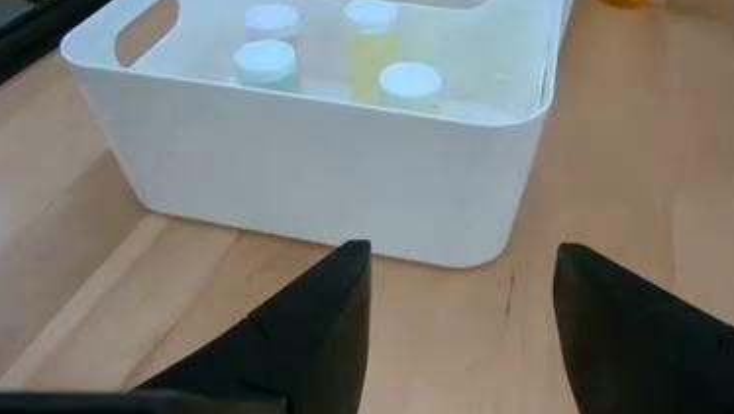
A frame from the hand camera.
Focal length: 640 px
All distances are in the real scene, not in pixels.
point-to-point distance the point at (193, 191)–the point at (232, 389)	22.4 centimetres.
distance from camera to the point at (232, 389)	6.2 centimetres.
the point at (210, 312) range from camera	25.5 centimetres.
